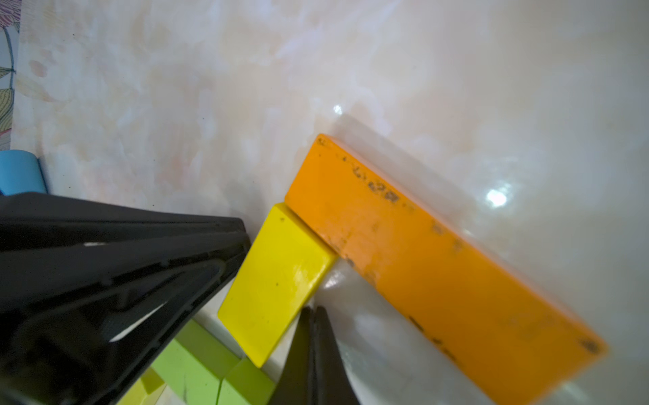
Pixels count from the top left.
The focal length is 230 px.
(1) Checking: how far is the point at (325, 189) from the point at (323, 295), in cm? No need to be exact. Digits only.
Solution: 5
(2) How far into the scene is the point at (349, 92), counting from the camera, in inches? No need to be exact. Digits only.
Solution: 3
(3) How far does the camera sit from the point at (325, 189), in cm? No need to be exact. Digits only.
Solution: 8
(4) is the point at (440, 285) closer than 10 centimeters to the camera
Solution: yes
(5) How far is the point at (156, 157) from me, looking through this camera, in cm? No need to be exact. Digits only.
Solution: 15
